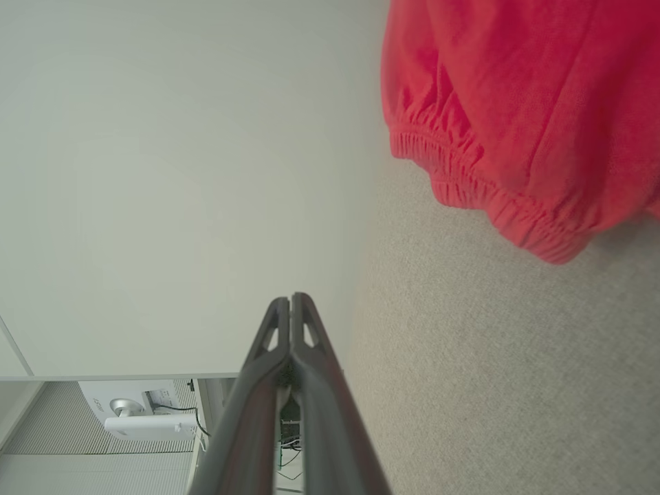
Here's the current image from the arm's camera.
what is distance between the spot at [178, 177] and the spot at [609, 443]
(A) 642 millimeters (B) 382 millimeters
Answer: (A)
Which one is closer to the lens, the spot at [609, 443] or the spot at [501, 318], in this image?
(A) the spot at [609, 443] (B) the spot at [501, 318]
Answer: (A)
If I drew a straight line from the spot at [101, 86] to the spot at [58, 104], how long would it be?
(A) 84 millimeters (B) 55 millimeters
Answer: (A)
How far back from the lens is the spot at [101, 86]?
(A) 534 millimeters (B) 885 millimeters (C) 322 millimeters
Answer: (A)
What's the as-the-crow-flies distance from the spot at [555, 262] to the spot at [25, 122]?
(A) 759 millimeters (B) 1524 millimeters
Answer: (A)
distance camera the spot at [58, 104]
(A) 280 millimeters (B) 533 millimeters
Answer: (B)
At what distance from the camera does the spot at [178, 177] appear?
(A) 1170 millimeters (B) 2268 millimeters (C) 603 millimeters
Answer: (C)
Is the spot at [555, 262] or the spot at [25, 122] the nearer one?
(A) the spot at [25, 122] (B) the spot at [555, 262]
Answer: (B)
